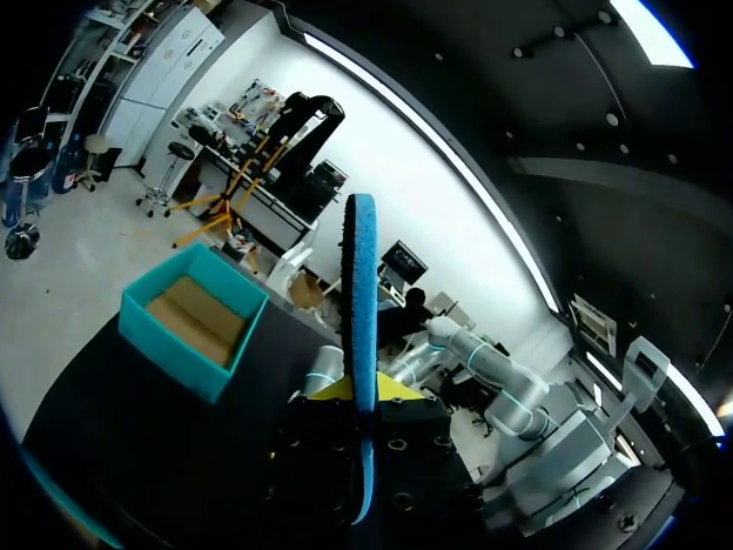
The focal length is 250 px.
> How far from the camera would you say the surface at (533, 220) is? (Unit: metres) Number only.
2.91
> How far into the scene is the surface at (204, 351), counting from the camera? (Unit: metres) Number only.
0.54
> Say the depth of the surface at (428, 68). (Unit: metres) Number only.
2.13
> Of the surface at (303, 133) and the surface at (170, 356), which lies nearer to the camera?
surface at (170, 356)
> Estimate the camera's range to the surface at (432, 275). (Unit: metres) Number only.
3.51
> Measure the straight-line distance from the surface at (428, 68) to the surface at (536, 208). (Unit: metres) Number only.
2.37
> What distance is the surface at (536, 208) from the camera at? (Unit: metres) Number only.
2.85
